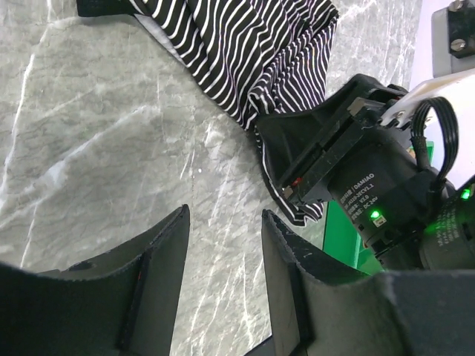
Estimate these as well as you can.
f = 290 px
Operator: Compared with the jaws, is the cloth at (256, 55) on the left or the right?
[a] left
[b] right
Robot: b
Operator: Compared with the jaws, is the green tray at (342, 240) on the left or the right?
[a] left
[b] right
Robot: b
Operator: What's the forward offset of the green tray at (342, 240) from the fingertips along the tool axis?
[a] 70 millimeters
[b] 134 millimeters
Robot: b
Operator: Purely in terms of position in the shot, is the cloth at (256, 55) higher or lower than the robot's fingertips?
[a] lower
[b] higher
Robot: b
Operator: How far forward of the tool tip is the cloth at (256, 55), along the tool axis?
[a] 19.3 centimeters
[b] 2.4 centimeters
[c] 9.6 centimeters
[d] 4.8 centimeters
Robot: a
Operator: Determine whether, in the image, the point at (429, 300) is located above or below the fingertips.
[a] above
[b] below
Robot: b
